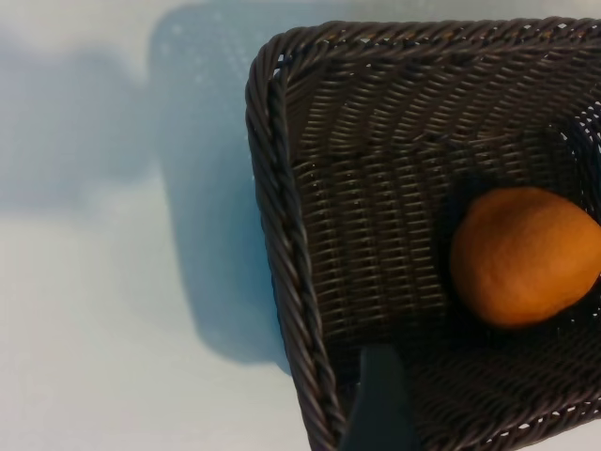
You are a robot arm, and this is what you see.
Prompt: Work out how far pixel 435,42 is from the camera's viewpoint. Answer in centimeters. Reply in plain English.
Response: Pixel 435,42 has a depth from the camera of 18.4 cm.

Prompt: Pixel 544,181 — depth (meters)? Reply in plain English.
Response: The camera sees pixel 544,181 at a depth of 0.277 m.

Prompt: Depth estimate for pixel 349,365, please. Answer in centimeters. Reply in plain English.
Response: In this image, the depth of pixel 349,365 is roughly 22.3 cm.

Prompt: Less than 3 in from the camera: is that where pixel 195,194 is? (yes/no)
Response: no

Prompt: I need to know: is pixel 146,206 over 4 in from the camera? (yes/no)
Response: yes

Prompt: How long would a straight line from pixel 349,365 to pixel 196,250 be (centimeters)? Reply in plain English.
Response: The distance separating pixel 349,365 and pixel 196,250 is roughly 8.7 cm.

